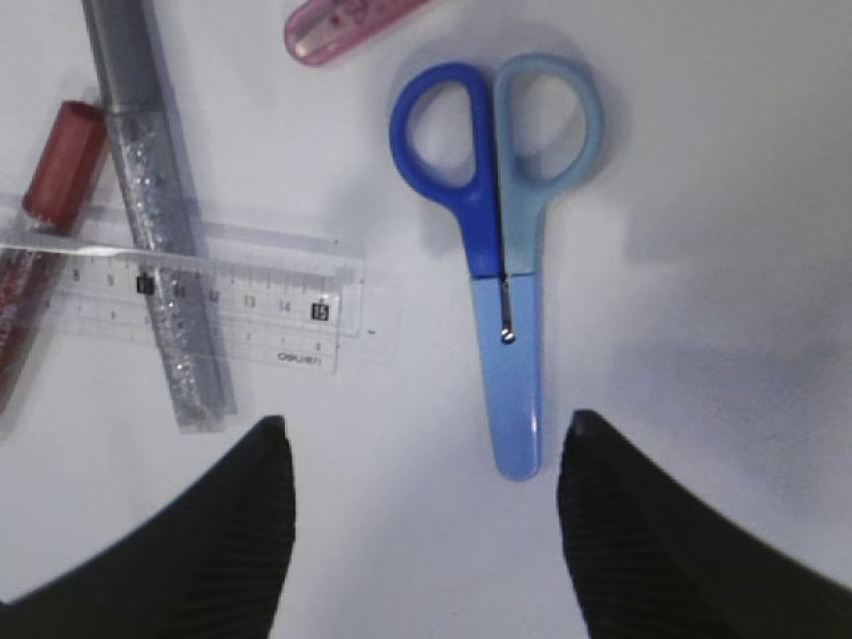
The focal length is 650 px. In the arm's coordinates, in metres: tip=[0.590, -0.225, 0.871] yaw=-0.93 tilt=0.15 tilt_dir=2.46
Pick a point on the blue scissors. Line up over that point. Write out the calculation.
Blue scissors: at (502, 254)
Where the gripper would land: (455, 270)
Error right in the image ≈ 0.013 m
Error up in the image ≈ 0.007 m
Image right, in the arm's axes = (cos(yaw), sin(yaw)) = (cos(-0.93), sin(-0.93)) = (0.598, -0.802)
Image up, in the arm's axes = (-sin(yaw), cos(yaw)) = (0.802, 0.598)
Move = error right × image right + error up × image up = 0.013 × (0.598, -0.802) + 0.007 × (0.802, 0.598) = (0.013, -0.006) m
Target = tip + move = (0.590, -0.225) + (0.013, -0.006) = (0.603, -0.231) m
Length of the move = √(0.013² + (-0.006)²) = 0.014 m
Already lined up (within 0.02 m)? 0.014 < 0.02, so yes
